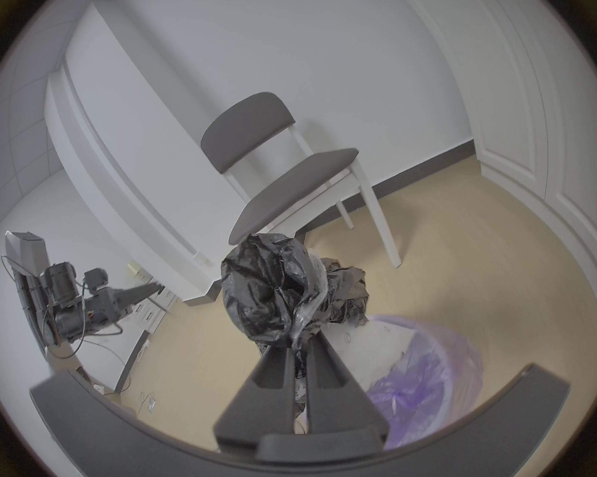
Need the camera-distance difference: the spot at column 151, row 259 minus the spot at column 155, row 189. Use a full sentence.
Compared with the spot at column 155, row 189, the spot at column 151, row 259 is farther from the lens by 0.24 metres.
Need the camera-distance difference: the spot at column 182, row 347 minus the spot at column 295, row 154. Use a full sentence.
Compared with the spot at column 295, row 154, the spot at column 182, row 347 is farther from the lens by 0.14 metres.
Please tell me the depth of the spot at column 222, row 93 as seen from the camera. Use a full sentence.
From where the picture was taken, the spot at column 222, row 93 is about 0.67 metres away.
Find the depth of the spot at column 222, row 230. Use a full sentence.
The spot at column 222, row 230 lies at roughly 0.89 metres from the camera.
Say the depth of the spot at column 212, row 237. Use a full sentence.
The scene depth at the spot at column 212, row 237 is 0.95 metres.
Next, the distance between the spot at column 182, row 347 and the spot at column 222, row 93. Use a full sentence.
In the real scene, the spot at column 182, row 347 and the spot at column 222, row 93 are separated by 1.70 metres, point to point.
